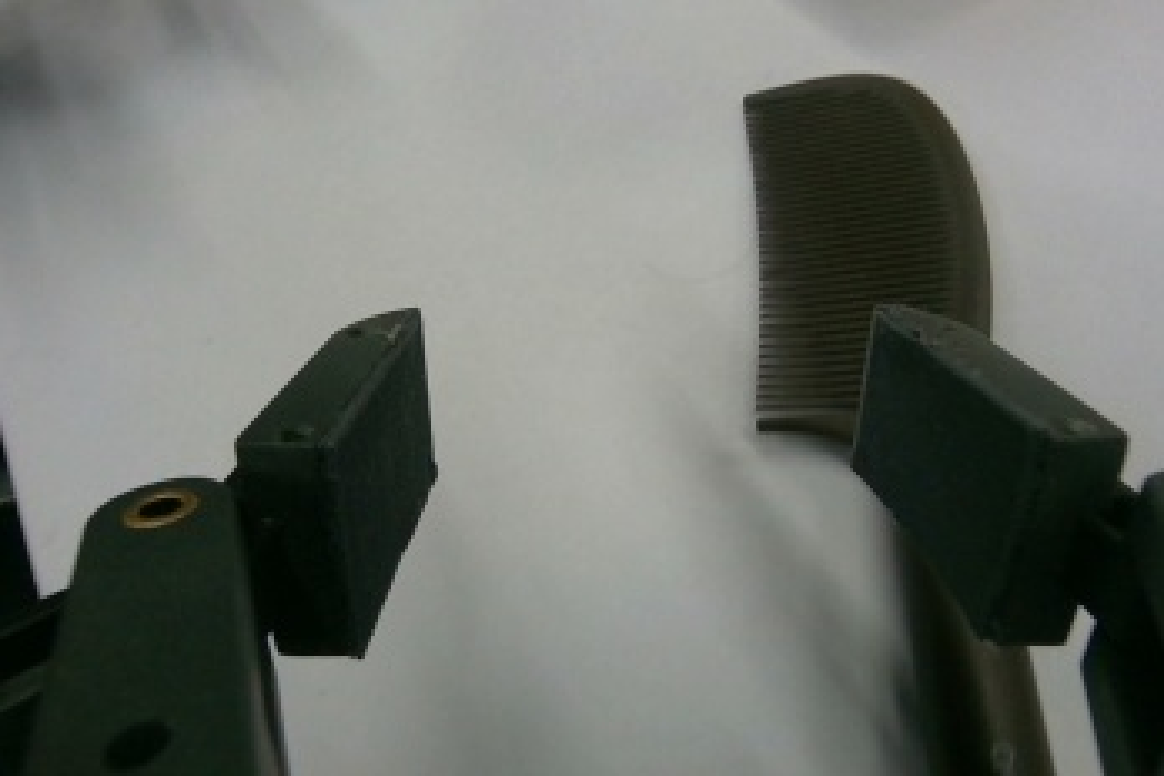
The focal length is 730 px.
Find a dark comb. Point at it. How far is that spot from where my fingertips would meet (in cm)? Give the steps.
Where the fingertips would meet: at (651, 416), depth ≈ 11.2 cm
Dark comb: at (864, 182), depth ≈ 18.2 cm
Ahead = object depth - fingertip depth = 18.2 - 11.2 = 7.0 cm
Right of the fingertips ≈ 5.9 cm
Down from the fingertips ≈ -5.5 cm
Distance = sqrt(ahead^2 + right^2 + down^2) = sqrt(7.0^2 + 5.9^2 + (-5.5)^2) = 10.7 cm
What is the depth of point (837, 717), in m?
0.136
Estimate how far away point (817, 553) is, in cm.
15.0
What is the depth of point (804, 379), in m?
0.163
